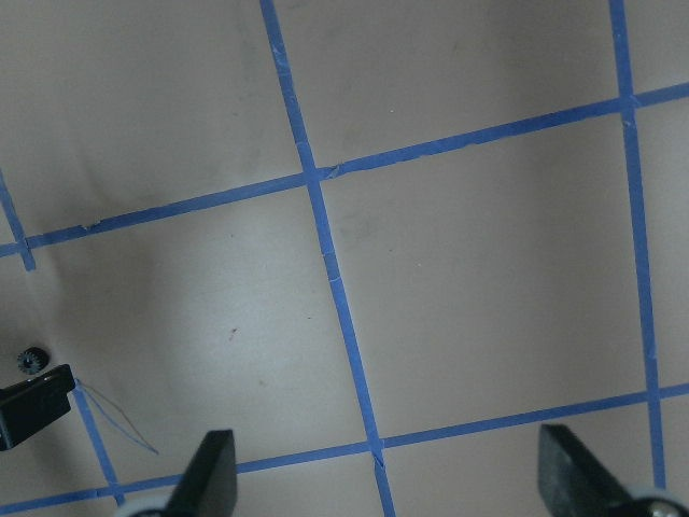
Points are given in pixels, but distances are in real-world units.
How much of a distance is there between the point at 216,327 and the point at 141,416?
112 mm

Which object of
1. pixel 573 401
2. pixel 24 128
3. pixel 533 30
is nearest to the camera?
pixel 533 30

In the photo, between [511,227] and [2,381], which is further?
[2,381]

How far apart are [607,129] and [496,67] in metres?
0.095

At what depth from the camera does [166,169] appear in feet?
1.281

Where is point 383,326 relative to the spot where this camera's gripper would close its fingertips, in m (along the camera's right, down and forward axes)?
(0.019, -0.001, 0.254)

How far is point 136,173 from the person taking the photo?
1.287 feet

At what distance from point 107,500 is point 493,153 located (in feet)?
1.516

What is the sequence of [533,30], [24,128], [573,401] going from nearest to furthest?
[533,30], [24,128], [573,401]

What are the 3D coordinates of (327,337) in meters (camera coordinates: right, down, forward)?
(-0.016, 0.066, 0.419)

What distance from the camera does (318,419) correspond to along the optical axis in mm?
438

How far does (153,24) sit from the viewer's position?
1.197ft

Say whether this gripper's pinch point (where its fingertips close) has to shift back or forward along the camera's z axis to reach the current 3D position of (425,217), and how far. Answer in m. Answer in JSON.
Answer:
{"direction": "forward", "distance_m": 0.231}

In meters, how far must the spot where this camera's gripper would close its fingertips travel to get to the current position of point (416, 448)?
0.305

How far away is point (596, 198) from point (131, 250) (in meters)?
0.369

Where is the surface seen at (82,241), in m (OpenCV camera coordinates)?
(-0.215, -0.014, 0.408)

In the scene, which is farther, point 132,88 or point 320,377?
point 320,377

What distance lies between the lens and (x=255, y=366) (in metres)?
0.428

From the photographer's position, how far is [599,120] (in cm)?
36.8

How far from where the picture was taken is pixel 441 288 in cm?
40.4

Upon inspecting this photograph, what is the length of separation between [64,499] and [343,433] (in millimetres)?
276

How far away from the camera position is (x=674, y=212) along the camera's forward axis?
38.2cm

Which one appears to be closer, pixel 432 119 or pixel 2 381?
pixel 432 119

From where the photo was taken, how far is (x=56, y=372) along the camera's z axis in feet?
1.207

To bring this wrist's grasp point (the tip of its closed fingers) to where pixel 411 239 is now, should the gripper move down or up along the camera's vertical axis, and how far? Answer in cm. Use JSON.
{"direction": "up", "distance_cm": 7.3}

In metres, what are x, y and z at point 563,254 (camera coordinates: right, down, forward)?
(0.170, -0.003, 0.393)

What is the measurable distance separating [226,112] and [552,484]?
33.1 cm
